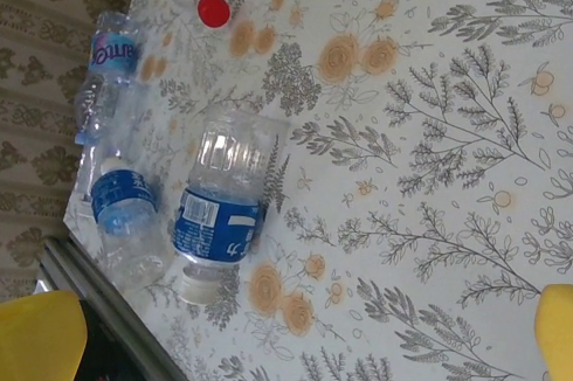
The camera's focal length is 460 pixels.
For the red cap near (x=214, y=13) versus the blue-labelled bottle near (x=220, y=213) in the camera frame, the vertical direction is up.
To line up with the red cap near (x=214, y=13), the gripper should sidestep left.
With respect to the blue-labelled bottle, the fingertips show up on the right side of the frame.
